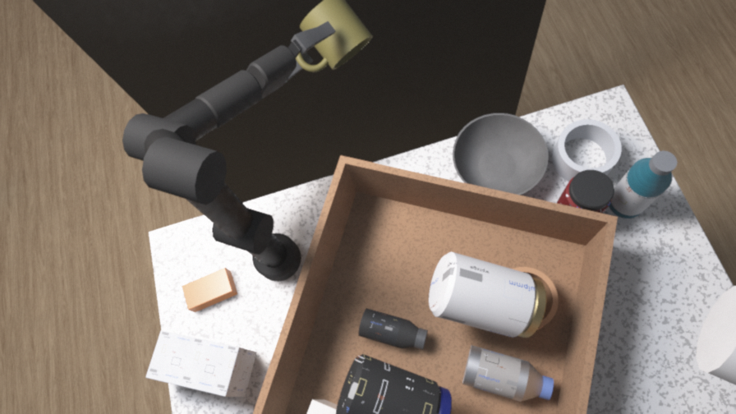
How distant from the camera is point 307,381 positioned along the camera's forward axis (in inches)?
31.86

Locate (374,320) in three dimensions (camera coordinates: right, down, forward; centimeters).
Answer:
(0.9, 16.9, 78.5)

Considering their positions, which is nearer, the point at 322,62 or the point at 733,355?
the point at 733,355

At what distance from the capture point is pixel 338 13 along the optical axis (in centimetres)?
77.5

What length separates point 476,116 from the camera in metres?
1.545

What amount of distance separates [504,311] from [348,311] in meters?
0.264

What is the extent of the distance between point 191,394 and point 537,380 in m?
0.521

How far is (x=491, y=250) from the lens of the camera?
84.2 cm

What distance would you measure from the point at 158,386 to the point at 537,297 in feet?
4.721

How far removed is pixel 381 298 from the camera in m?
0.838

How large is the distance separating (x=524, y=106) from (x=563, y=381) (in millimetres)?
1314

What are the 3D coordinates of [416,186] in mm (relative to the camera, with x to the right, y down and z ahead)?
(74, -32, 798)

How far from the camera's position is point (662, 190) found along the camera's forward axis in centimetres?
73.0

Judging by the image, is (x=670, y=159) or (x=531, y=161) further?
(x=531, y=161)

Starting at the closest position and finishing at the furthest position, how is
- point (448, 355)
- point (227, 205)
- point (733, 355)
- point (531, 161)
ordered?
point (733, 355), point (227, 205), point (448, 355), point (531, 161)

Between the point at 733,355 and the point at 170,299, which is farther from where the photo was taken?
the point at 170,299

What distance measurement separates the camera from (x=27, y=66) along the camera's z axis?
2.242 metres

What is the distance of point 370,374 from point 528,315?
0.709ft

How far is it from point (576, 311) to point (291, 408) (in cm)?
44.9

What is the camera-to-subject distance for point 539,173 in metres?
0.839

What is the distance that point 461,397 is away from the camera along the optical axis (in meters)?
0.774

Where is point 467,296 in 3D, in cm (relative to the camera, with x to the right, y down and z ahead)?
(12.6, 11.2, 66.8)

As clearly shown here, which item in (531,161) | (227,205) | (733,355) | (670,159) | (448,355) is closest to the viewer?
(733,355)
